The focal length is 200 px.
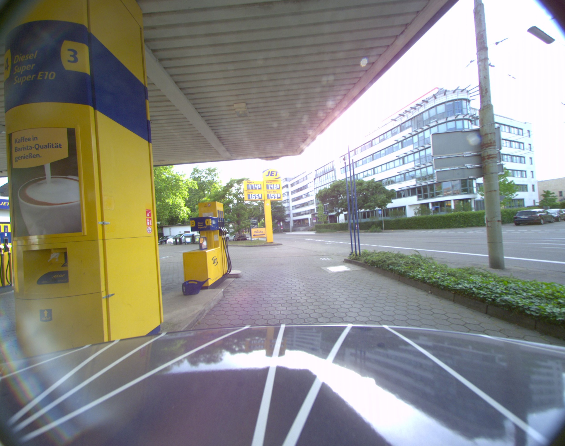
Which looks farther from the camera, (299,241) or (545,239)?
(299,241)

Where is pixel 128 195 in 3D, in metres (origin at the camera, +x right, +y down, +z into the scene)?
(-1.86, -0.36, 2.38)

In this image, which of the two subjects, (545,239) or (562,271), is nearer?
(562,271)

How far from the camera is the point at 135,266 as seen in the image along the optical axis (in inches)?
95.0

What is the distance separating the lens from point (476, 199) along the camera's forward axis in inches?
1420

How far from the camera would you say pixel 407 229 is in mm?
29185

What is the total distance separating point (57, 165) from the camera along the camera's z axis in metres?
1.73

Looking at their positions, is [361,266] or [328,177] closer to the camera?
[361,266]

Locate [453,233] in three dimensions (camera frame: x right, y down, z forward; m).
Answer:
(16.79, 0.82, 19.65)

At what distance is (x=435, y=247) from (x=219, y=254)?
13004mm

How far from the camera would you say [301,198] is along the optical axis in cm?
7535

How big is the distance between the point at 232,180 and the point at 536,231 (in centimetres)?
2997

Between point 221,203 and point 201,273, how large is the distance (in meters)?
26.5

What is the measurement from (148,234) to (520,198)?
66.0 m

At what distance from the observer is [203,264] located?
4.62 meters

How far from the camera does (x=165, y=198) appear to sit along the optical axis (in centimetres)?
3424

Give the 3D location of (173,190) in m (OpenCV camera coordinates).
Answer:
(-20.62, -6.58, 37.12)

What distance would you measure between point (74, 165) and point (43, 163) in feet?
0.72

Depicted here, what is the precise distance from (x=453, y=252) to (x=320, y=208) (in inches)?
1678

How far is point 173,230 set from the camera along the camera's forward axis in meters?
36.0

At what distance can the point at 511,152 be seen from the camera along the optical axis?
1641 inches

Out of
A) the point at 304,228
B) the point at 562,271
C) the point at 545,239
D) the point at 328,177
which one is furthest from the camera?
the point at 304,228

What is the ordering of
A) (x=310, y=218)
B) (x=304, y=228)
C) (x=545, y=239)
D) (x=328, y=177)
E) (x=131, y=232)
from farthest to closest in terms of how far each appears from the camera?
(x=310, y=218), (x=304, y=228), (x=328, y=177), (x=545, y=239), (x=131, y=232)
